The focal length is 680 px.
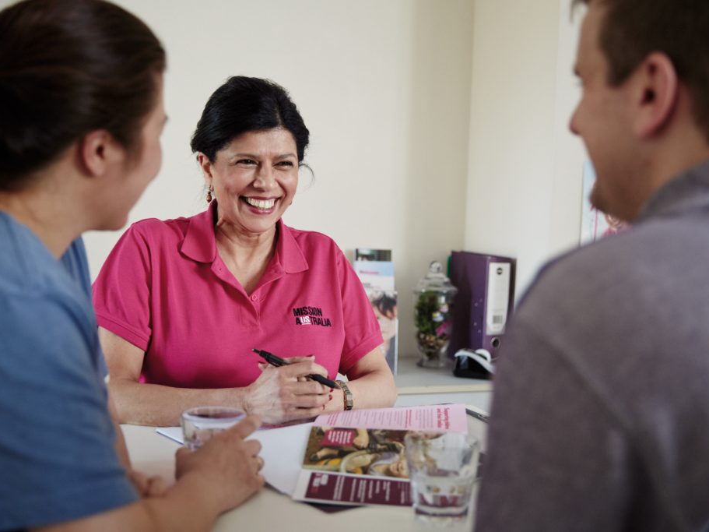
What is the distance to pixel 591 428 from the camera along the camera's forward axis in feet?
1.61

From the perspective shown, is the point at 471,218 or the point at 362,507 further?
the point at 471,218

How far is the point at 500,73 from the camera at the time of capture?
9.03ft

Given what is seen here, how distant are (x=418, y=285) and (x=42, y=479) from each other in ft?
7.29

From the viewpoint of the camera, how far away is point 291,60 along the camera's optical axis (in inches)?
105

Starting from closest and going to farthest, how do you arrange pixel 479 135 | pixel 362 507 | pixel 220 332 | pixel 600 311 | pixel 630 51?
pixel 600 311 → pixel 630 51 → pixel 362 507 → pixel 220 332 → pixel 479 135

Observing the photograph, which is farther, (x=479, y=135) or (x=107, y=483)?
(x=479, y=135)

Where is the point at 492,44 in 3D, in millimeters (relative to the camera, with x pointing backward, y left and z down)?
(-2806, -570, -918)

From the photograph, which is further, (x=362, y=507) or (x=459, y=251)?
(x=459, y=251)

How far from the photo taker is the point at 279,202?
6.17ft

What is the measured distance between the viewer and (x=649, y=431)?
48 cm

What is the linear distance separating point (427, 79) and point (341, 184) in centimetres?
59

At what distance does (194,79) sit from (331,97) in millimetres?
550

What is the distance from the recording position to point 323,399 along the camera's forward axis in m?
1.45

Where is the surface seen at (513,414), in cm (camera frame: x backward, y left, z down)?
(-54, -13, 12)

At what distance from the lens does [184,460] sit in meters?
1.02

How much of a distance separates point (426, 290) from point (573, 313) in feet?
7.30

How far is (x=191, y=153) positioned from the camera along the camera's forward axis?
254cm

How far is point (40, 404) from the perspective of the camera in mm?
684

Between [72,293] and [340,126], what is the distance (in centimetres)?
211

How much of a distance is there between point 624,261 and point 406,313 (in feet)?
7.89

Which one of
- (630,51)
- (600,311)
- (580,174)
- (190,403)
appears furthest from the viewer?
(580,174)

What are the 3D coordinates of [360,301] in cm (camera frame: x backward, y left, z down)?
(-190, -2, 10)
